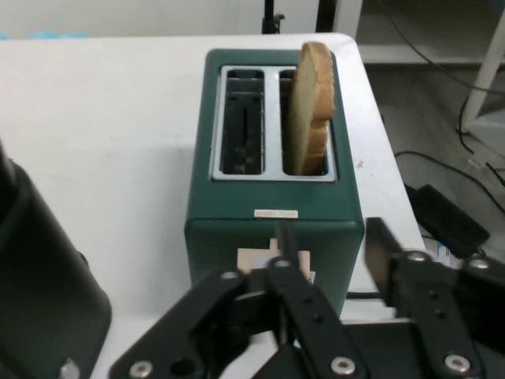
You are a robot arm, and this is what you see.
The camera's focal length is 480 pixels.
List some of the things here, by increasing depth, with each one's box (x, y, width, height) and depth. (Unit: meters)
- green toaster: [185, 50, 179, 263]; 0.342 m
- bread slice: [284, 42, 51, 133]; 0.355 m
- black power adapter: [406, 185, 84, 74]; 1.106 m

